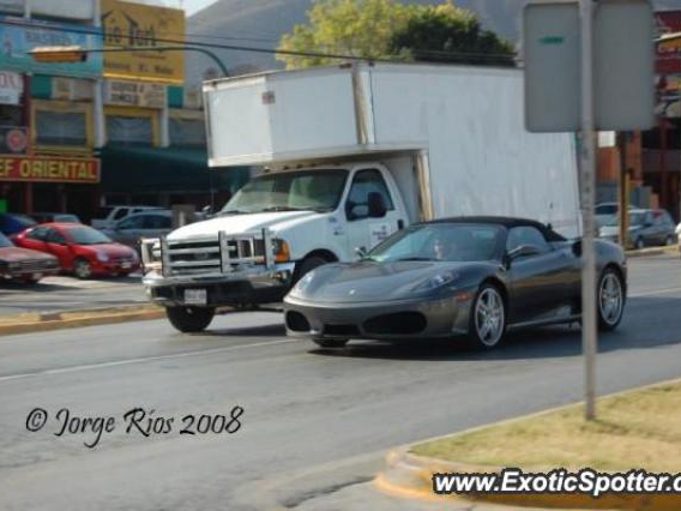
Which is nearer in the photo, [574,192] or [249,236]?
[249,236]

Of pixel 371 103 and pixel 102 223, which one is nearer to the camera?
pixel 371 103

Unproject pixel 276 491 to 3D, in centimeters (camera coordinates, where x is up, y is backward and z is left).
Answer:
(-139, -760, 38)

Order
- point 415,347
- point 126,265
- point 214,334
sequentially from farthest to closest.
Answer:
1. point 126,265
2. point 214,334
3. point 415,347

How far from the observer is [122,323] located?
19.3 meters

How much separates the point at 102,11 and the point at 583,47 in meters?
46.4

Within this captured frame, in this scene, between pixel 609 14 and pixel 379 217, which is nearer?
pixel 609 14

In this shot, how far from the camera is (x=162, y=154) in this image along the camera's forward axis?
4885cm

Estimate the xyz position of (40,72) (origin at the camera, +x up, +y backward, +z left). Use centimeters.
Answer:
(666, -4717, 1094)

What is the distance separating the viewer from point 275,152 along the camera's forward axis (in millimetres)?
17603

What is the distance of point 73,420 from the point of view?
997cm

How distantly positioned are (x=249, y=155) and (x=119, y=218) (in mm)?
28594

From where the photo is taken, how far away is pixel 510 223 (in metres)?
14.4

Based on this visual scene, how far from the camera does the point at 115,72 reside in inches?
2069

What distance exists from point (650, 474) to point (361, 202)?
34.1 ft

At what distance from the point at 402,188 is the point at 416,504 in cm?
1086

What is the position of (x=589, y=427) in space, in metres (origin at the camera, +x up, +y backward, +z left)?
(-1.11, -8.33, -1.61)

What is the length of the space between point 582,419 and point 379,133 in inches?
355

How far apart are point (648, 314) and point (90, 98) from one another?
3639 cm

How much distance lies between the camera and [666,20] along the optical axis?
217 feet

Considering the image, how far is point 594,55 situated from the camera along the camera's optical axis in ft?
27.1

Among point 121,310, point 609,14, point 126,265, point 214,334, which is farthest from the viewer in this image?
point 126,265

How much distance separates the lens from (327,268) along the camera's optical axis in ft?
45.4
